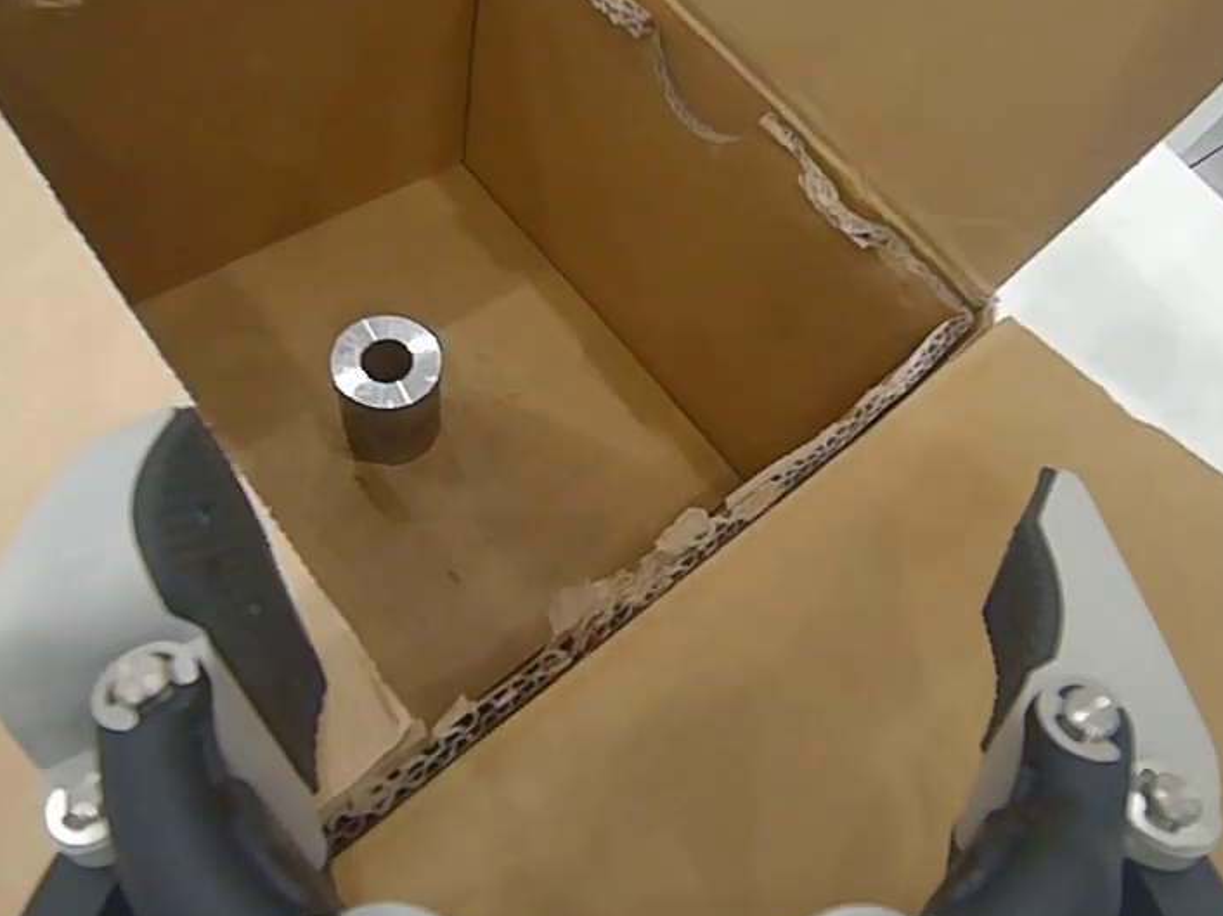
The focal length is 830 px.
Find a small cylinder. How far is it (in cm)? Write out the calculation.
Pixel: (385, 362)
Edges: (382, 463), (388, 316)
Size in pixels = sqrt((388 - 382)^2 + (463 - 316)^2) = 147 px
Actual size: about 5.6 cm
Distance = focal length * actual size / size in pixels = 830 * 5.6 / 147 = 31.6 cm
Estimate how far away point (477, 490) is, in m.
0.333
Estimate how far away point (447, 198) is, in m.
0.394
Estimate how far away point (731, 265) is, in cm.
30.1
